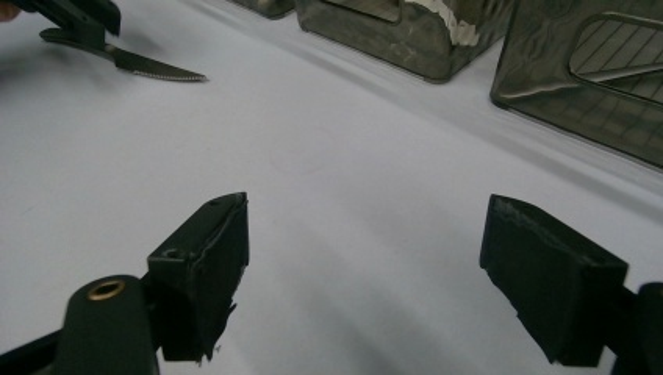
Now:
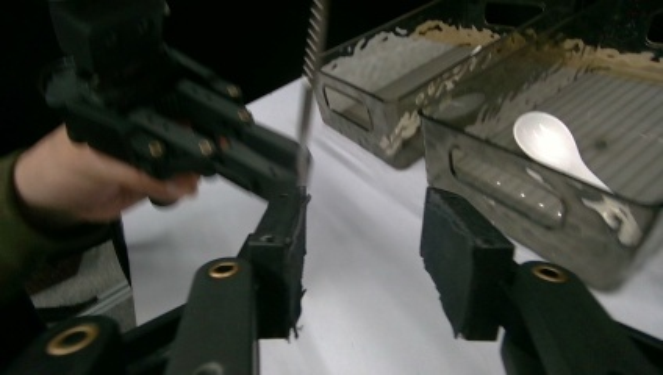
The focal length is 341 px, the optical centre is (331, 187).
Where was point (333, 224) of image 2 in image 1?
[201, 65]
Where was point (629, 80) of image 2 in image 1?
out of view
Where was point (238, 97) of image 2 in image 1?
moved
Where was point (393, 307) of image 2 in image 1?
[253, 116]
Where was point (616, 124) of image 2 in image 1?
out of view
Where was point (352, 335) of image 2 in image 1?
[210, 141]
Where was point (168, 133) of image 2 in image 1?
out of view
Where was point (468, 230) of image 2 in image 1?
on the gripper
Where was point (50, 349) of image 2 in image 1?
on the gripper
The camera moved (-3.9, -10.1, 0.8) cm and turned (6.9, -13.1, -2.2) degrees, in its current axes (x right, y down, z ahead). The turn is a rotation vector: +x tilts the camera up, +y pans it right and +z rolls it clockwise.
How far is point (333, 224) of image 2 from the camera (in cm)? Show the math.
Match in image 1: (201, 65)
Lens distortion: small
With the camera's turn undone = (201, 65) rotated by (-6.9, 13.1, 2.2) degrees = (291, 112)
Parallax in y = 112 − 224 = -112 px
Pixels from centre = 112 − 187 = -75 px
Depth = (focal length × move down − pixels from centre × move ahead) ÷ parallax = (341 × (-10.1) − (-75) × 0.8) ÷ (-112) = (-3444.1 − (-60)) ÷ (-112) = -3384.1 ÷ (-112) = 30.2 cm
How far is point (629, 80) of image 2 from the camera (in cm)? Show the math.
Match in image 1: out of view, so can't triangulate
Depth ≈ 33.6 cm
